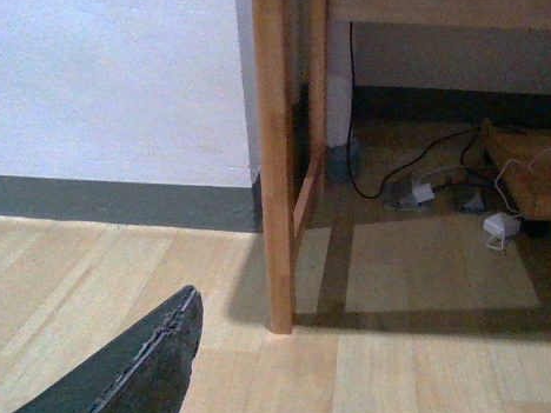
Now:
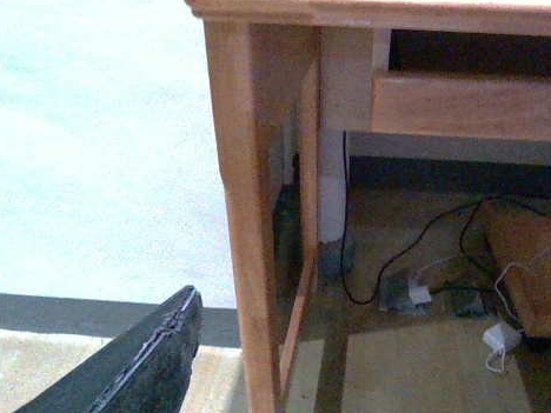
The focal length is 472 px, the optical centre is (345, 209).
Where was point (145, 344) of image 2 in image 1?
on the gripper
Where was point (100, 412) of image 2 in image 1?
on the gripper
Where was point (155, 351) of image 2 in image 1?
on the gripper
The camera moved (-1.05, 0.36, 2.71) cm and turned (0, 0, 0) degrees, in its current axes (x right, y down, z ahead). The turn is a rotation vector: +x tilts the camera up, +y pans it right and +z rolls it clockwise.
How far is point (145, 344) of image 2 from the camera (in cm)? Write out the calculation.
Match in image 1: it moves with the camera, so can't triangulate
Depth by eye ~ 7.8 cm
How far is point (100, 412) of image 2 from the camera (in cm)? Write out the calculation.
Match in image 1: it moves with the camera, so can't triangulate
Depth by eye ~ 6.6 cm
